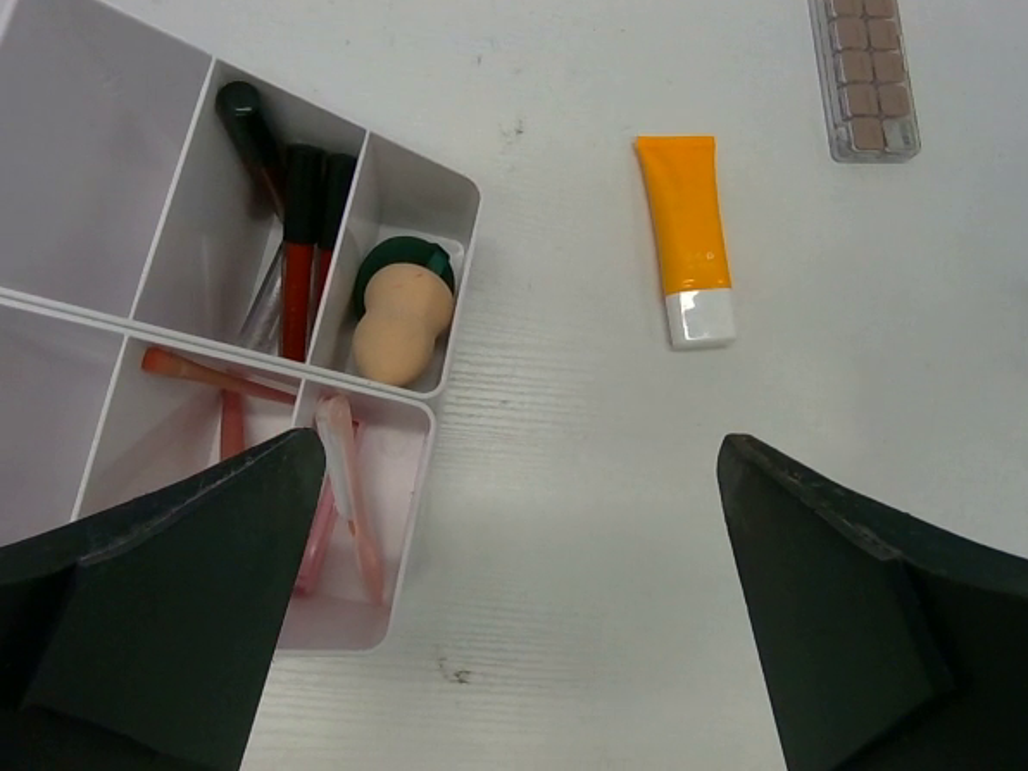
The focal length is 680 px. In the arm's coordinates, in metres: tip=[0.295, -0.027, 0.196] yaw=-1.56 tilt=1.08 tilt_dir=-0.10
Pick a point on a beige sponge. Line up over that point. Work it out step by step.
Beige sponge: pixel (397, 326)
Where the gripper would land: (459, 469)
Error right in the picture ~ -0.030 m
Error up in the picture ~ 0.054 m
Picture right, in the arm's axes = (cos(yaw), sin(yaw)) = (cos(-1.56), sin(-1.56)) = (0.011, -1.000)
Picture up, in the arm's axes = (-sin(yaw), cos(yaw)) = (1.000, 0.011)
Move = error right * picture right + error up * picture up = -0.030 * (0.011, -1.000) + 0.054 * (1.000, 0.011) = (0.054, 0.031) m
Target = tip + move = (0.295, -0.027) + (0.054, 0.031) = (0.349, 0.004) m
Length of the move = sqrt(0.054**2 + 0.031**2) = 0.062 m
Lined up before moving (within 0.02 m)? 0.062 >= 0.02, so no
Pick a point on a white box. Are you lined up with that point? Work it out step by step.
White box: pixel (106, 99)
Where the gripper would land: (459, 469)
Error right in the picture ~ -0.137 m
Error up in the picture ~ 0.128 m
Picture right, in the arm's axes = (cos(yaw), sin(yaw)) = (cos(-1.56), sin(-1.56)) = (0.011, -1.000)
Picture up, in the arm's axes = (-sin(yaw), cos(yaw)) = (1.000, 0.011)
Move = error right * picture right + error up * picture up = -0.137 * (0.011, -1.000) + 0.128 * (1.000, 0.011) = (0.126, 0.138) m
Target = tip + move = (0.295, -0.027) + (0.126, 0.138) = (0.421, 0.111) m
Length of the move = sqrt(0.126**2 + 0.138**2) = 0.187 m
Lined up (within 0.02 m)? 0.187 >= 0.02, so no
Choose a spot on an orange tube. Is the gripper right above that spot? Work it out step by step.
Orange tube: pixel (682, 230)
Where the gripper would land: (459, 469)
Error right in the picture ~ 0.109 m
Error up in the picture ~ 0.122 m
Picture right, in the arm's axes = (cos(yaw), sin(yaw)) = (cos(-1.56), sin(-1.56)) = (0.011, -1.000)
Picture up, in the arm's axes = (-sin(yaw), cos(yaw)) = (1.000, 0.011)
Move = error right * picture right + error up * picture up = 0.109 * (0.011, -1.000) + 0.122 * (1.000, 0.011) = (0.123, -0.108) m
Target = tip + move = (0.295, -0.027) + (0.123, -0.108) = (0.418, -0.135) m
Length of the move = sqrt(0.123**2 + (-0.108)**2) = 0.164 m
Lined up (within 0.02 m)? 0.164 >= 0.02, so no
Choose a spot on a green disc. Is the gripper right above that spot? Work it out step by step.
Green disc: pixel (411, 259)
Where the gripper would land: (459, 469)
Error right in the picture ~ -0.026 m
Error up in the picture ~ 0.091 m
Picture right, in the arm's axes = (cos(yaw), sin(yaw)) = (cos(-1.56), sin(-1.56)) = (0.011, -1.000)
Picture up, in the arm's axes = (-sin(yaw), cos(yaw)) = (1.000, 0.011)
Move = error right * picture right + error up * picture up = -0.026 * (0.011, -1.000) + 0.091 * (1.000, 0.011) = (0.091, 0.027) m
Target = tip + move = (0.295, -0.027) + (0.091, 0.027) = (0.386, 0.000) m
Length of the move = sqrt(0.091**2 + 0.027**2) = 0.095 m
Lined up (within 0.02 m)? 0.095 >= 0.02, so no
